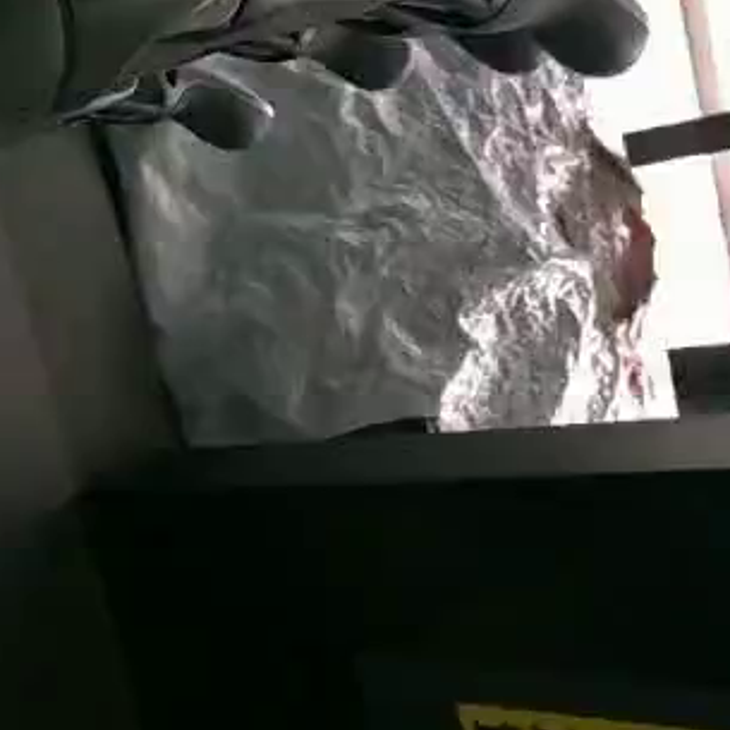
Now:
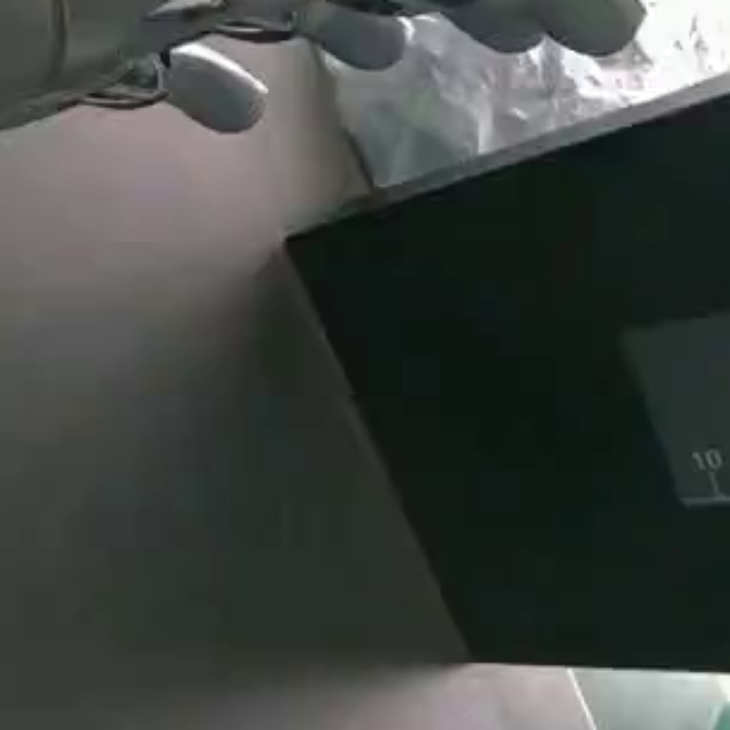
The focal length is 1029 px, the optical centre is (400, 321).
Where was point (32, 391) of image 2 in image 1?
out of view
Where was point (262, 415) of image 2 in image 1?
[16, 670]
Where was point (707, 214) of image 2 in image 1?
[436, 573]
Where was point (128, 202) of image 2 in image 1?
out of view
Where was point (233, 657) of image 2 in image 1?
out of view
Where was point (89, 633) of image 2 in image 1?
out of view
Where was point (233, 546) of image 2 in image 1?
out of view
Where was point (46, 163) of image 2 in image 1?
out of view
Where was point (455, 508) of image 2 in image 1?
out of view
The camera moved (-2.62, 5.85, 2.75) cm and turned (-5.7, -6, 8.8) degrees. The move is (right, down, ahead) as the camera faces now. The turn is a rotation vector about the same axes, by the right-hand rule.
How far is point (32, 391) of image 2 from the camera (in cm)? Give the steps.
In image 1: out of view, so can't triangulate
Depth by eye ≈ 23.6 cm
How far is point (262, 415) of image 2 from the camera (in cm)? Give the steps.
In image 1: (16, 670)
Lens distortion: small
With the camera's turn undone = (16, 670) rotated by (5.7, 6, -8.8) degrees = (190, 594)
Disparity in y = 594 - 415 = 179 px
Pixels from centre = 594 - 321 = 273 px
Depth = (focal length · move down - pixels from centre · move ahead) / disparity = (1029 · 5.85 - 273 · 2.75) / 179 = (6019.65 - 750.75) / 179 = 5268.9 / 179 = 29.4 cm
